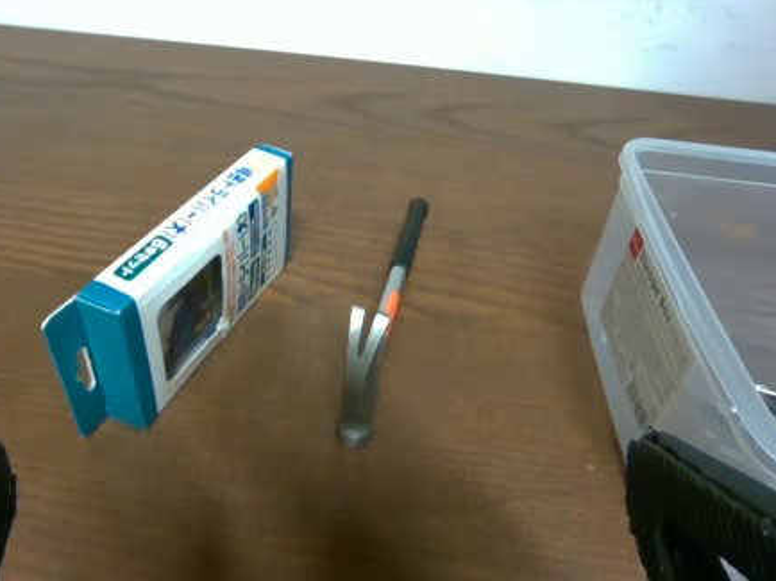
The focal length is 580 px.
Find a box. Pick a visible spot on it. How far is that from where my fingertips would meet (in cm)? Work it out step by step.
Where the fingertips would meet: at (332, 466), depth ≈ 9.5 cm
Box: at (133, 333), depth ≈ 22.4 cm
Ahead = object depth - fingertip depth = 22.4 - 9.5 = 12.9 cm
Right of the fingertips ≈ -7.8 cm
Down from the fingertips ≈ -0.6 cm
Straight-line distance = √(ahead² + right² + down²) = √(12.9² + (-7.8)² + (-0.6)²) = 15.1 cm
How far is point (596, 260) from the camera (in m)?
0.315
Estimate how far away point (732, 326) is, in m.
0.337
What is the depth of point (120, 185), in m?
0.405
